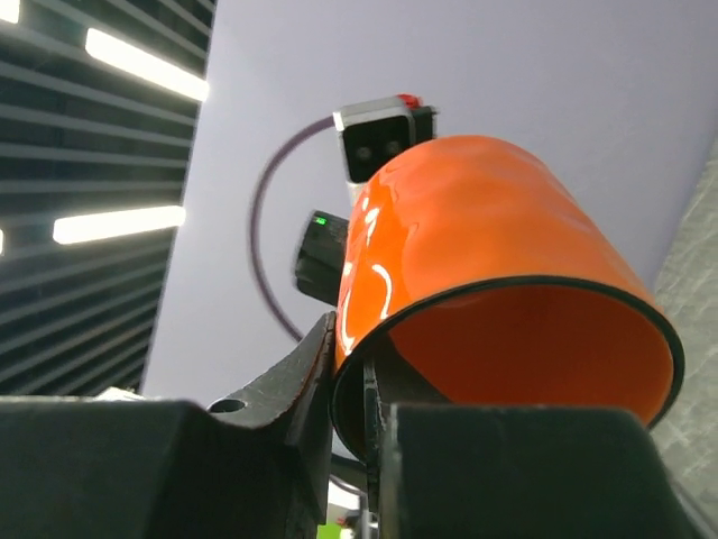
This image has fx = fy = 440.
Which sits in front relative to the camera, the point at 267,317 or the point at 462,353?
the point at 462,353
I need to know which of the point at 390,157 and the point at 86,359 is farther from the camera.
the point at 86,359
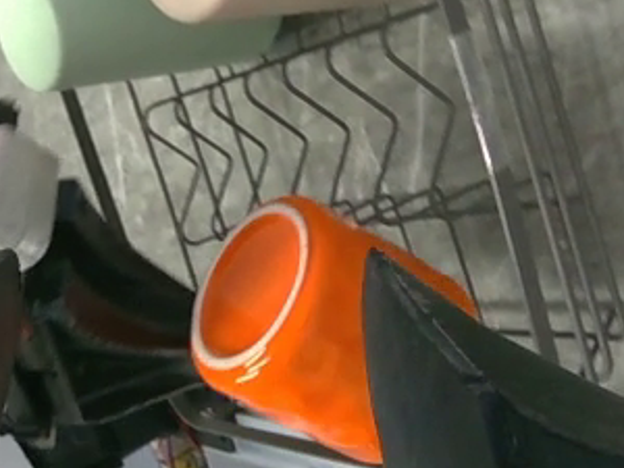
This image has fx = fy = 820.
Which sits in front relative to the camera, the point at 175,417 or the point at 589,88?
the point at 589,88
I need to know which of the point at 385,92 and the point at 593,177 is farther from the camera.
the point at 385,92
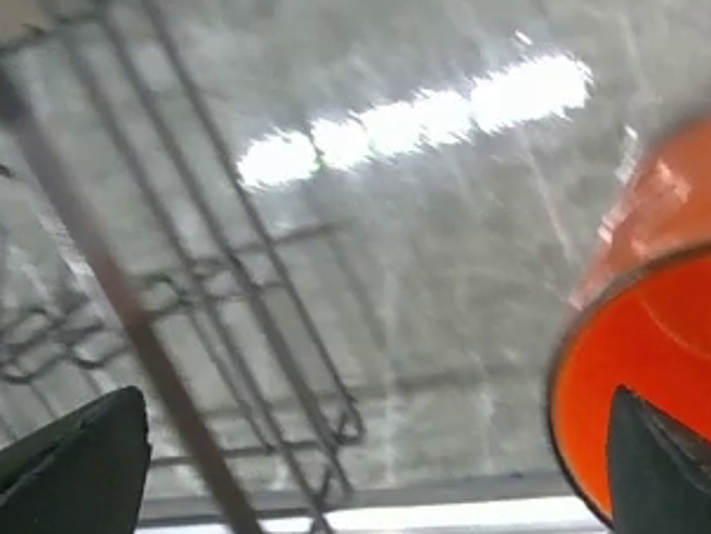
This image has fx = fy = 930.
Which sits in front relative to the camera, the point at 125,83 or the point at 570,361?
the point at 570,361
I need to know which of the point at 436,328 and the point at 8,295 is farther from the camera.
the point at 8,295
